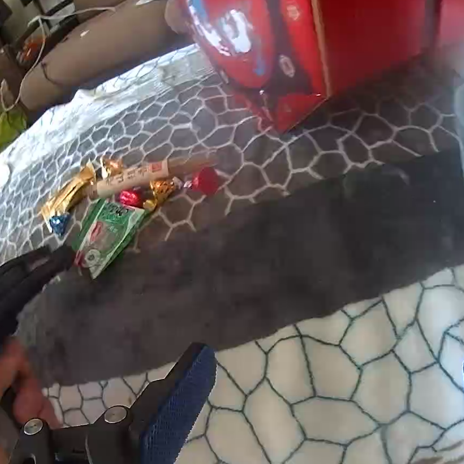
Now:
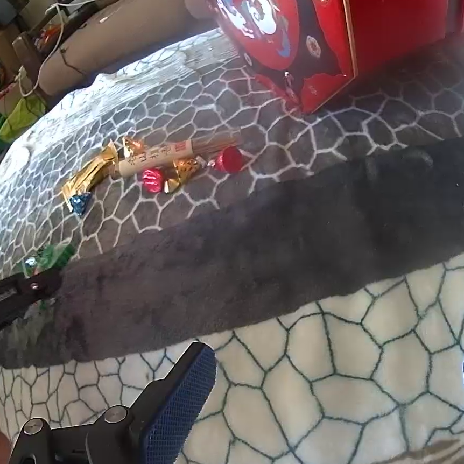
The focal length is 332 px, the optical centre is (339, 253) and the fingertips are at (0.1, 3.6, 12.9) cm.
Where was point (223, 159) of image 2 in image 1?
[199, 180]
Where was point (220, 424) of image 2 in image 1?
[204, 448]
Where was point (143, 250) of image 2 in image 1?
[122, 272]
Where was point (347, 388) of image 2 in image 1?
[328, 409]
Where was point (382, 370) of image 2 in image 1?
[363, 391]
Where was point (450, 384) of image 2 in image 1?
[431, 402]
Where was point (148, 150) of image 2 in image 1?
[126, 171]
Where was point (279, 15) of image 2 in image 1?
[253, 34]
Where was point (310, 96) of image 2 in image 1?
[285, 115]
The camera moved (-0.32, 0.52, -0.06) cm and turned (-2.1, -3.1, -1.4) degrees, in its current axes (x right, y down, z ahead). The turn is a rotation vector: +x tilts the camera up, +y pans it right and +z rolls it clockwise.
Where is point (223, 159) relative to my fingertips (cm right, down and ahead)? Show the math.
In image 1: (199, 180)
Lens distortion: too large to triangulate
Depth ≈ 23.4 cm
Right of the camera ≈ -8.8 cm
Down from the camera ≈ -7.1 cm
Offset = (right, down, depth) − fingertips = (-8.8, -7.1, 23.4) − (0.1, 3.6, 12.9) = (-8.9, -10.7, 10.5) cm
Between the fingers? no
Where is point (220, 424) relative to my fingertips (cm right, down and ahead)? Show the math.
In image 1: (204, 448)
Lens distortion: too large to triangulate
Depth ≈ 16.3 cm
Right of the camera ≈ -6.8 cm
Down from the camera ≈ 9.8 cm
Offset = (right, down, depth) − fingertips = (-6.8, 9.8, 16.3) − (0.1, 3.6, 12.9) = (-6.9, 6.2, 3.4) cm
Between the fingers? no
